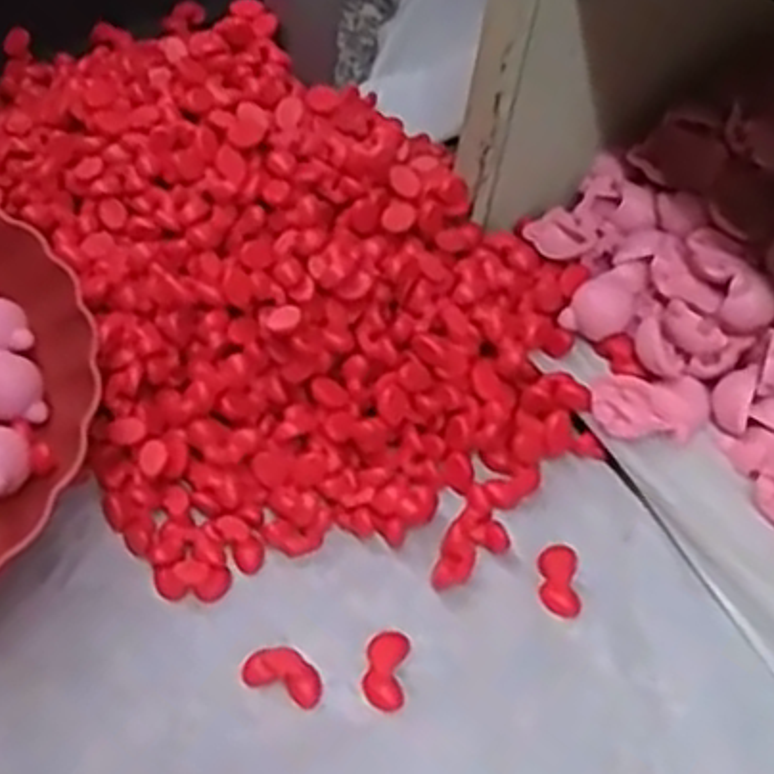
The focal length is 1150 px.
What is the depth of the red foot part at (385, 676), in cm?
45.1
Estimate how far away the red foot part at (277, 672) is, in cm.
44.6
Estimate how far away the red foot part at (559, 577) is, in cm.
48.0
